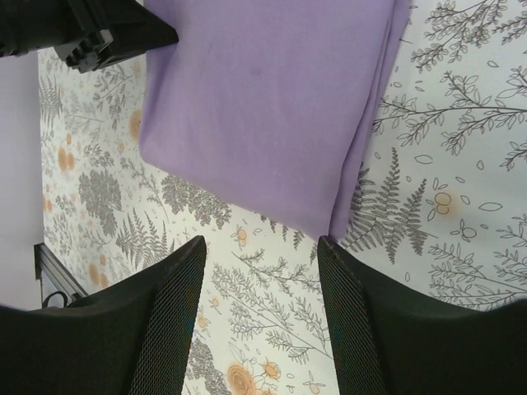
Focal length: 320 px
Compute the distance along the gripper's forward axis from the finger tips to the lavender t-shirt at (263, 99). Answer in a sentence.
=> Along the tool axis, the lavender t-shirt sits beyond the tool tip by 15.6 centimeters.
does the gripper's pointing line pass within 1 centimeter of the lavender t-shirt
(Y/N)
=> N.
